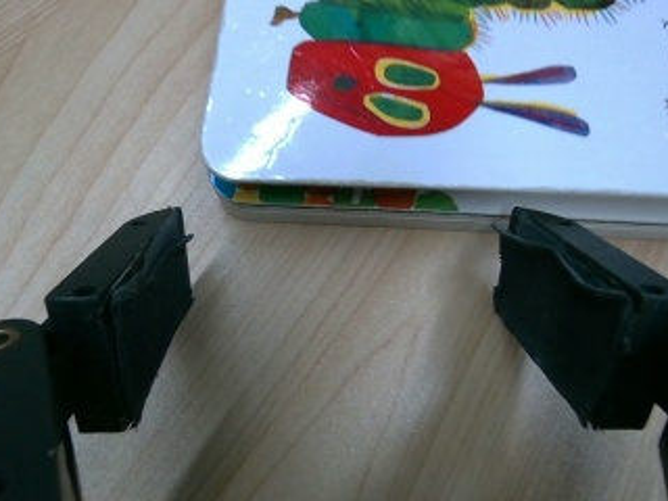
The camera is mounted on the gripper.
pixel <573, 257> distance to camera:
0.08m
pixel <558, 113> distance from viewpoint:
0.11m
pixel <168, 176> camera range:
0.11m
distance pixel <468, 57> to pixel <339, 163>:
0.04m
direct distance pixel <168, 176>–pixel <589, 439>:
0.11m
